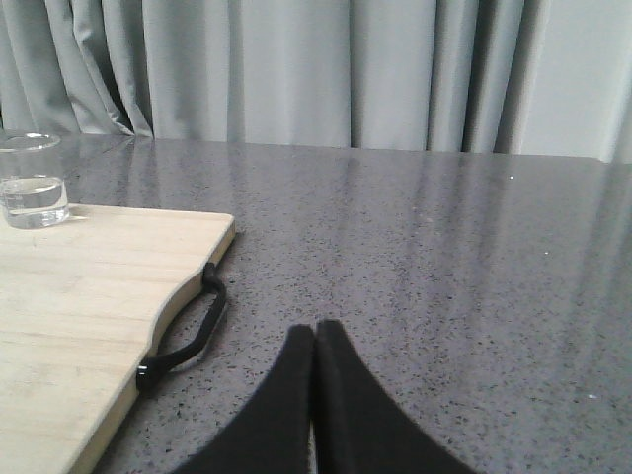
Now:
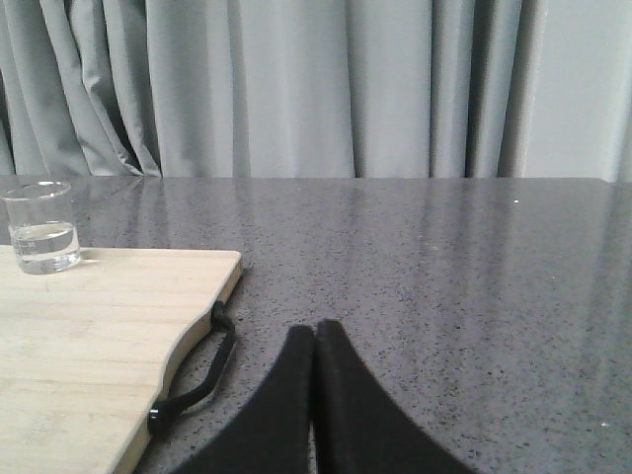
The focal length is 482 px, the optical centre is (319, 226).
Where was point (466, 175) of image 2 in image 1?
[463, 149]
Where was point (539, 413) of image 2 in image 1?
[527, 383]
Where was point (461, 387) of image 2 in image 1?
[451, 355]
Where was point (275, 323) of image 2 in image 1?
[266, 287]
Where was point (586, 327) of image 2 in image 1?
[576, 302]
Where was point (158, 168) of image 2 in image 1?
[150, 129]
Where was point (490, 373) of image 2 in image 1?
[480, 343]
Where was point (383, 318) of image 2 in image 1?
[375, 286]
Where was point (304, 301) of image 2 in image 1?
[296, 267]
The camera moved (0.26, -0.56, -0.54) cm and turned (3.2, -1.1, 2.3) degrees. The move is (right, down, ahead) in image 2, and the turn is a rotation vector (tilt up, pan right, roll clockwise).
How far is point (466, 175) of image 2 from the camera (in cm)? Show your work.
In image 1: (463, 149)
Lens distortion: small
Corrected for the turn = (463, 149) rotated by (-3.2, 1.1, -2.3) degrees = (469, 170)
Shift in y = 170 - 175 = -5 px, too small to triangulate
Estimated depth ≈ 73.0 cm
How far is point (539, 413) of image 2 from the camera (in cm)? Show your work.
In image 1: (527, 383)
Lens distortion: small
Corrected for the turn = (527, 383) rotated by (-3.2, 1.1, -2.3) degrees = (549, 406)
Shift in x = 549 - 539 = 10 px
Pixels from centre = 549 - 319 = 230 px
Depth = (focal length * move right - pixels from centre * move ahead) / shift = (482 * 0.26 - 230 * (-0.54)) / 10 = (125.32 - (-124.2)) / 10 = 249.52 / 10 = 25.0 cm
